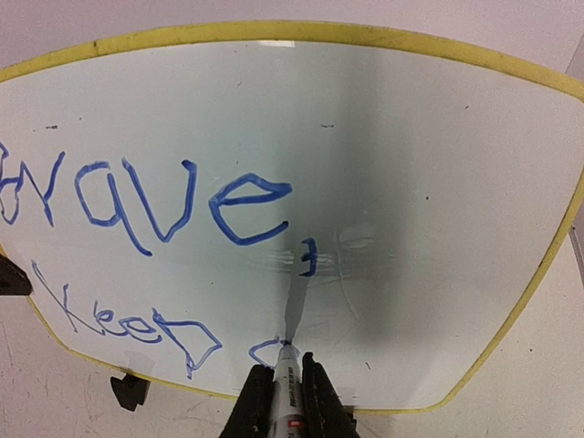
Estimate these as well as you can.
What's the distance from my viewpoint to the spot at <119, 260>?

12.8 centimetres

camera to the spot at <243, 358> distance pls

15.7 centimetres

Quick one: depth of the spot at <545, 92>?

6.7 centimetres

Need depth of the spot at <207, 246> from the camera.

11.6 centimetres

